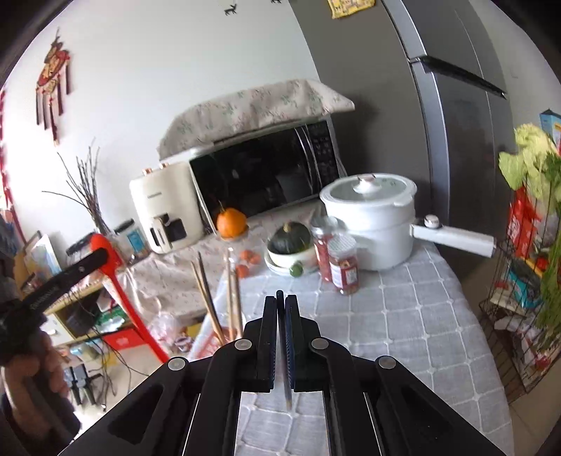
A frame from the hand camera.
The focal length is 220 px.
- farther item, the surface at <364, 134> vs the surface at <309, 136>: The surface at <364, 134>.
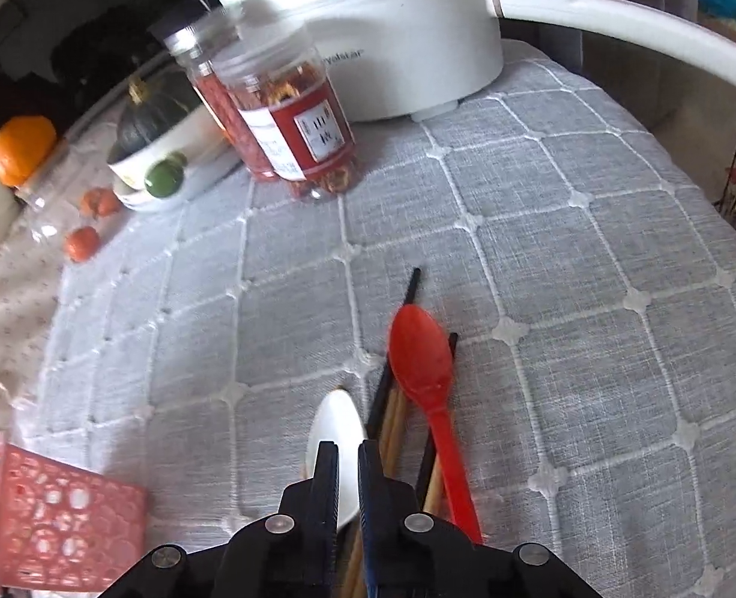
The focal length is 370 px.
- farther item, the surface at <141, 167> vs the surface at <265, 141>: The surface at <141, 167>.
